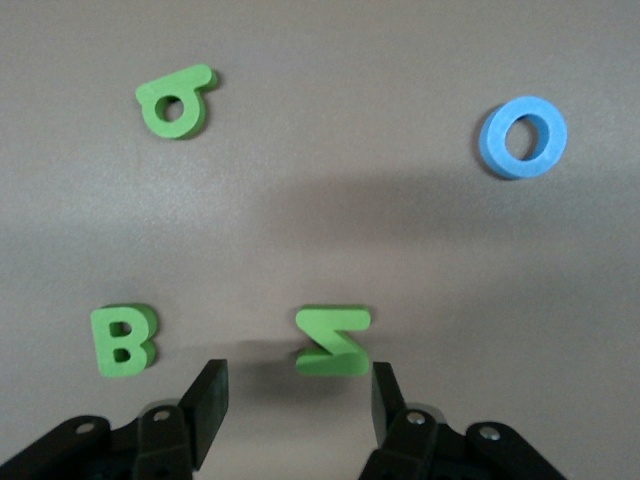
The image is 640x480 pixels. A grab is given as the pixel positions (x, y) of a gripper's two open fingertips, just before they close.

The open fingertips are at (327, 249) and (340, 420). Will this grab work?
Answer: Yes

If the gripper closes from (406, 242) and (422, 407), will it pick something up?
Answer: No

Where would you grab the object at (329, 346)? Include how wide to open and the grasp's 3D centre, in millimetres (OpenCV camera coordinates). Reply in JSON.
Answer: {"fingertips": [[249, 381], [418, 294]], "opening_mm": 85, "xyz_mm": [4, 42, 172]}

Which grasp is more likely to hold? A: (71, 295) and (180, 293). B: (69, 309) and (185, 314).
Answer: B

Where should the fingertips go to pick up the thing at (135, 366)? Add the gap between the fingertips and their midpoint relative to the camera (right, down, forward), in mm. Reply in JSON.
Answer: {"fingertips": [[76, 339], [181, 335]], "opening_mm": 47, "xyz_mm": [-86, 41, 171]}

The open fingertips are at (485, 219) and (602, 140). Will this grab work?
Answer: No

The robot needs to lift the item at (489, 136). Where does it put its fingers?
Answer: [[503, 74], [532, 202]]

